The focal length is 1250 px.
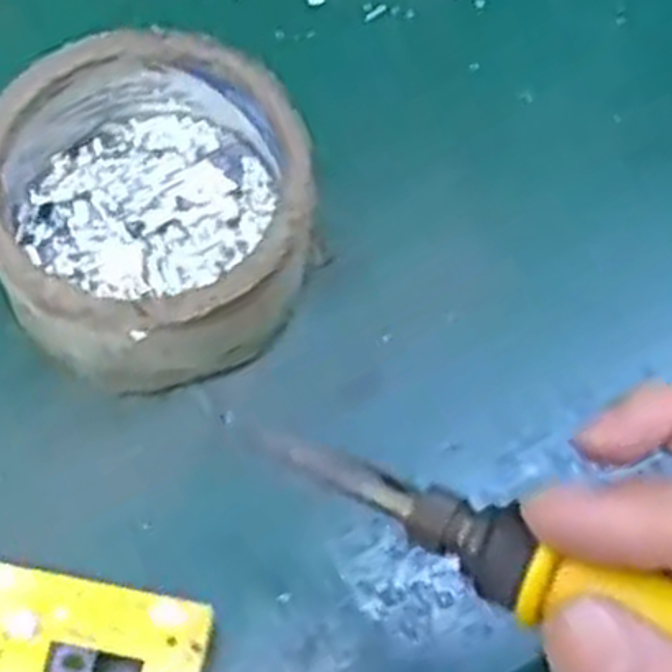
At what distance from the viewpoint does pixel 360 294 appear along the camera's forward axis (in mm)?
347

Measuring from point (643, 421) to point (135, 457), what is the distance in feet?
0.43

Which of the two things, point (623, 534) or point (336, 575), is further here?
point (336, 575)

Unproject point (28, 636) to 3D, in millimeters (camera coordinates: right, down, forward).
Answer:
(-71, 70, 289)

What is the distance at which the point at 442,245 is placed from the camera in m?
0.35

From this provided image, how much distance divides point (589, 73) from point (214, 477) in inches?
6.54

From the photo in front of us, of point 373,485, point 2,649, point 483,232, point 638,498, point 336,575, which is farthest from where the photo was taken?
point 483,232

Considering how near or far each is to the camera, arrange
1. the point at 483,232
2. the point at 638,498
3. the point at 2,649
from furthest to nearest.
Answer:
1. the point at 483,232
2. the point at 2,649
3. the point at 638,498

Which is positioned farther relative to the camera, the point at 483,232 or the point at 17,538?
the point at 483,232

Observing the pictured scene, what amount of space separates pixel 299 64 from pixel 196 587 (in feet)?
0.52

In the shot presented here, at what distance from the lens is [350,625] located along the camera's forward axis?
313 millimetres

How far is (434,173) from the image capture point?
1.187 feet

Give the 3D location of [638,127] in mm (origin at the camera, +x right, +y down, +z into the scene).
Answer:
(89, -62, 370)

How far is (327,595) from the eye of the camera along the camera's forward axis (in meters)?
0.32

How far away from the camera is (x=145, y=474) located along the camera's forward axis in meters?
0.33

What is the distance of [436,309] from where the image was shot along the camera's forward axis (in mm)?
346

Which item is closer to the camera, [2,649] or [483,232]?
[2,649]

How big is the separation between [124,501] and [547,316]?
12.6 centimetres

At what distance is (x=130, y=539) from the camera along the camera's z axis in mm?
319

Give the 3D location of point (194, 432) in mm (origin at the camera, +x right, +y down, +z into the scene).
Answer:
(-38, 26, 333)

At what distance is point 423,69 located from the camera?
37.9 centimetres

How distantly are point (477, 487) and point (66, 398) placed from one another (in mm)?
111
